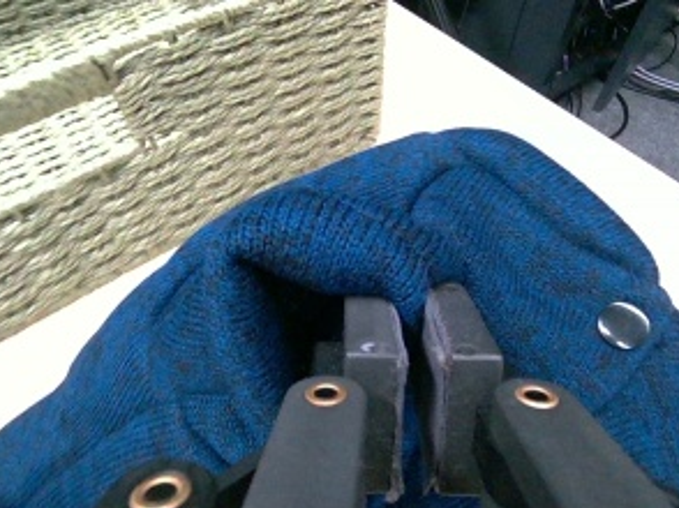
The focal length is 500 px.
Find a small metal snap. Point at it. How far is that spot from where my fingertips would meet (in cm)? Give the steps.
Where the fingertips would meet: at (389, 306), depth ≈ 11.2 cm
Small metal snap: at (620, 324), depth ≈ 11.0 cm
Forward = object depth - fingertip depth = 11.0 - 11.2 = -0.2 cm
Right of the fingertips ≈ 5.0 cm
Down from the fingertips ≈ 0.4 cm
Distance = √(forward² + right² + down²) = √((-0.2)² + 5.0² + 0.4²) = 5.0 cm
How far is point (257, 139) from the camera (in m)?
0.277
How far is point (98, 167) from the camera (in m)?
0.229
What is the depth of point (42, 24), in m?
0.402
